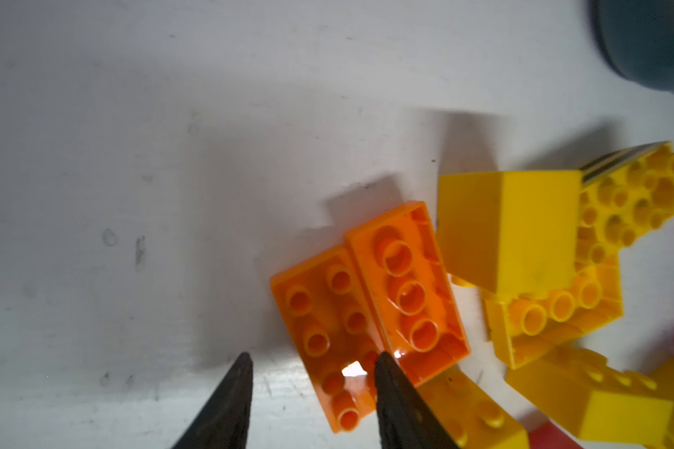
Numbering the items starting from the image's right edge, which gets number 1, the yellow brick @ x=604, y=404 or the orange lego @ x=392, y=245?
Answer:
the yellow brick
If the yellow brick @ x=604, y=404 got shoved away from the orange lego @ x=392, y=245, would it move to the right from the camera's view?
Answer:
yes
